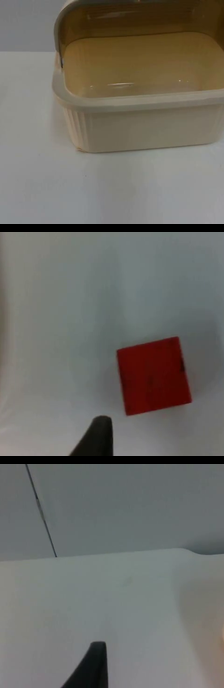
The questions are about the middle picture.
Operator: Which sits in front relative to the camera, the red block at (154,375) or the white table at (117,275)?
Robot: the red block
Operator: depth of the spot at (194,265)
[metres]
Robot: 0.302 m
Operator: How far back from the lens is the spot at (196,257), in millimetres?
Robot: 304 mm
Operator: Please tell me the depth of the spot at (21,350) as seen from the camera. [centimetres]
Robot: 30.9 cm
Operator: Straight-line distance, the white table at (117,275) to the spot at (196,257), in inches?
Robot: 2.9 in
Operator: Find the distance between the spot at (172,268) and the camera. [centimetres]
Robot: 30.5 cm
